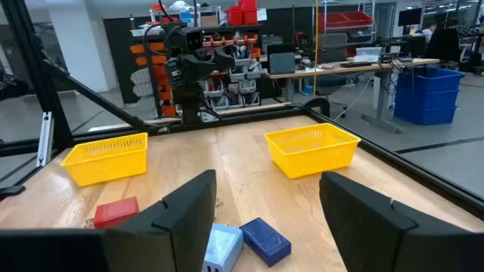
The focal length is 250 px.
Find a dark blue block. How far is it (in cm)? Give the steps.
Location: (268, 242)
Endpoints: (249, 223), (282, 258)
Apparent size = sqrt((282 - 249)^2 + (258 - 223)^2) = 48 px
Real size ≈ 5.8 cm
Distance = focal length * real size / apparent size = 250 * 5.8 / 48 = 30.2 cm
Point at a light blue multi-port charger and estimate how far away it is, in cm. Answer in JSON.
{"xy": [225, 240], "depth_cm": 28.0}
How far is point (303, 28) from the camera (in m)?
4.452
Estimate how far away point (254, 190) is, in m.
0.415
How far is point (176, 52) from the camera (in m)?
0.609
